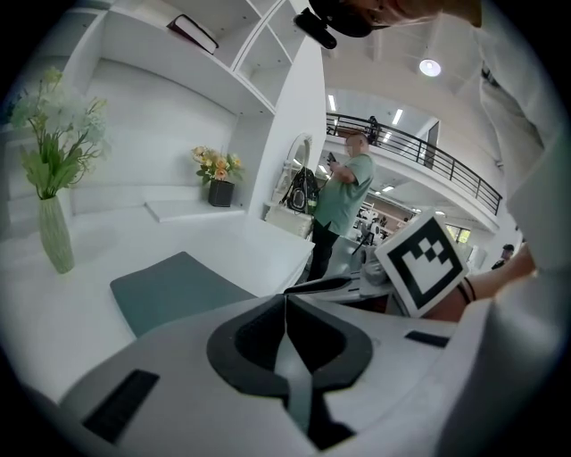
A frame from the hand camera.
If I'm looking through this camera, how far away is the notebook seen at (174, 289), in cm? 16.7
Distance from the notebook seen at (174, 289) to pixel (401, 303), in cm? 28.0
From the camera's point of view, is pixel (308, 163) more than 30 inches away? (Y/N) Y
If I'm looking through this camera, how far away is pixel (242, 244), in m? 0.394
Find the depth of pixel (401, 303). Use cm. 7.2
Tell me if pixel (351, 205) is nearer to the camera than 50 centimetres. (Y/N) N
